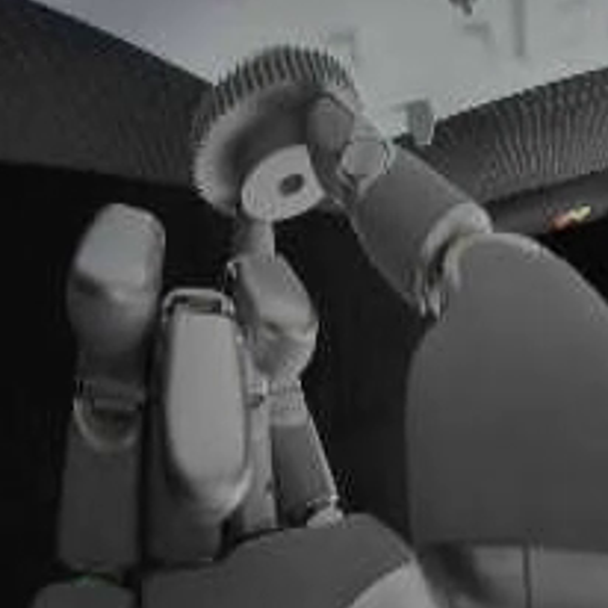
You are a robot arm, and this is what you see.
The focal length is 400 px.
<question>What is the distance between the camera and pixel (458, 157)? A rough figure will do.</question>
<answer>approximately 420 millimeters</answer>
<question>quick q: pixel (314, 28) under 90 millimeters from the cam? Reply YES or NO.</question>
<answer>NO</answer>
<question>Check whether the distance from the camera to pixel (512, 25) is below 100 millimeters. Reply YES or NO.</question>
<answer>NO</answer>
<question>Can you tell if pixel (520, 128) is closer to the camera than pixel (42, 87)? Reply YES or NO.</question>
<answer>NO</answer>
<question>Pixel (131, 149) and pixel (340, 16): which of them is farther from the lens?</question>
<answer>pixel (131, 149)</answer>
